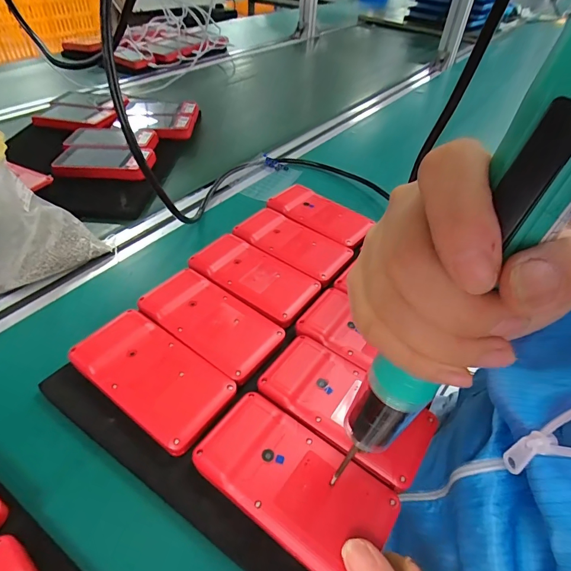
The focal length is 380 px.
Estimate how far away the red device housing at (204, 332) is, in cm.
32.4
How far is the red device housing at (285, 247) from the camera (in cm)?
40.2
